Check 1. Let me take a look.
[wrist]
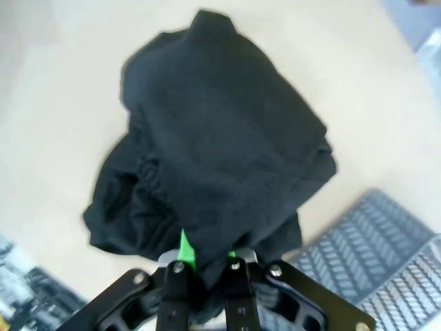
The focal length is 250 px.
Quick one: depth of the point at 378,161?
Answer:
25.8 centimetres
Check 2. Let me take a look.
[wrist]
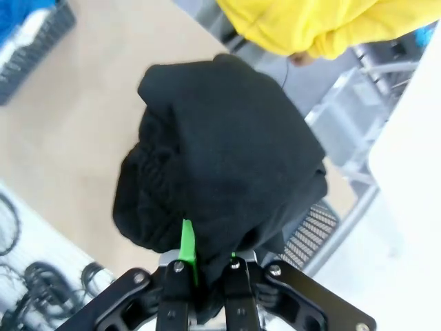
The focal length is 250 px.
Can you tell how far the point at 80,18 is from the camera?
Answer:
43.9 centimetres
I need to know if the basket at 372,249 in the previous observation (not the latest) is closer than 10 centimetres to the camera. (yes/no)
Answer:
no
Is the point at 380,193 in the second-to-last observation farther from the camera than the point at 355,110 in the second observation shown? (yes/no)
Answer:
no
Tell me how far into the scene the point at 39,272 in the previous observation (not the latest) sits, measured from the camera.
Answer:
51.8 centimetres
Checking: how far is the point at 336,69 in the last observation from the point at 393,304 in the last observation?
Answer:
161.5 centimetres
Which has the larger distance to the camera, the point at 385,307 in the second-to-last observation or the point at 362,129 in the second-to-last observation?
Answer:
the point at 385,307 in the second-to-last observation
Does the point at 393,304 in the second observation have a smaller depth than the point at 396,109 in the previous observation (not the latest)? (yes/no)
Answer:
no
